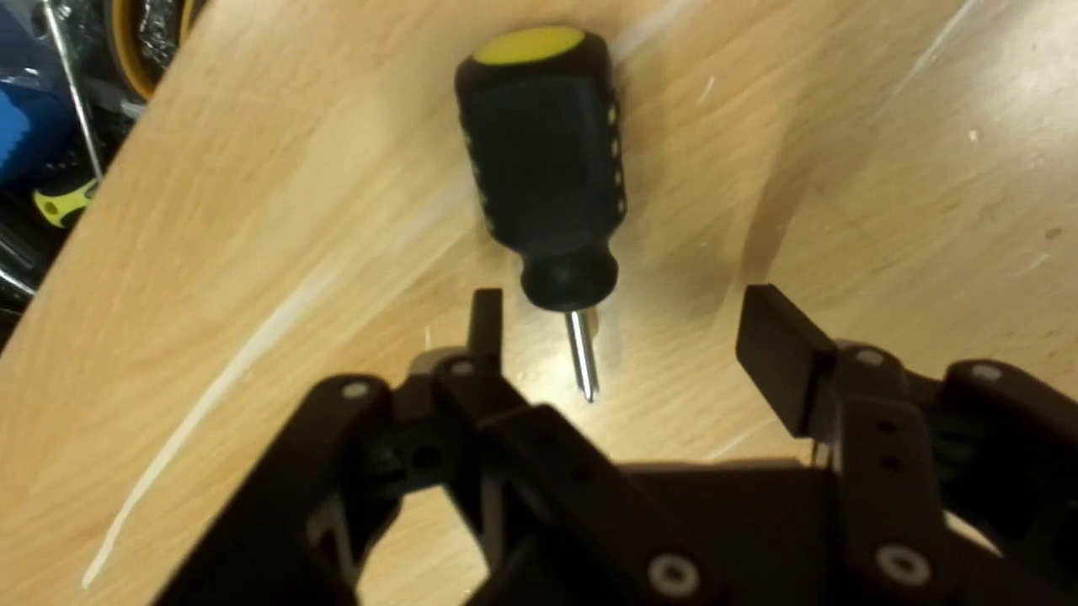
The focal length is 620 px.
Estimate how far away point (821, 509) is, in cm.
8.6
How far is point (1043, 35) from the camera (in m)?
0.164
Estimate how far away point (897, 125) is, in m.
0.177
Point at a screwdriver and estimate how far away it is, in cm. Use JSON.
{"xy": [548, 159], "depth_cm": 15.6}
